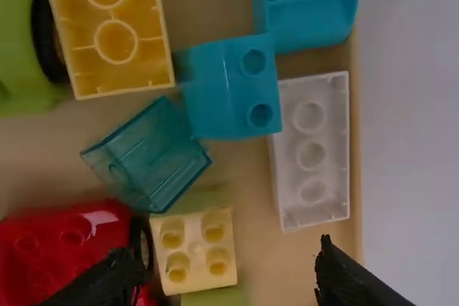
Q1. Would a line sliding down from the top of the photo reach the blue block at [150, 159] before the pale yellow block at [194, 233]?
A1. yes

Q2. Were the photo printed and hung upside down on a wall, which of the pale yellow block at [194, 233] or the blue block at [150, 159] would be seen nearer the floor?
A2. the blue block

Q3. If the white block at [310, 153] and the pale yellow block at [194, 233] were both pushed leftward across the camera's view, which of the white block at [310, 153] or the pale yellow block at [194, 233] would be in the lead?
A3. the pale yellow block

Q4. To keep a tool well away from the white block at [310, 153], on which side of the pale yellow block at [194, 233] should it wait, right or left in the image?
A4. left

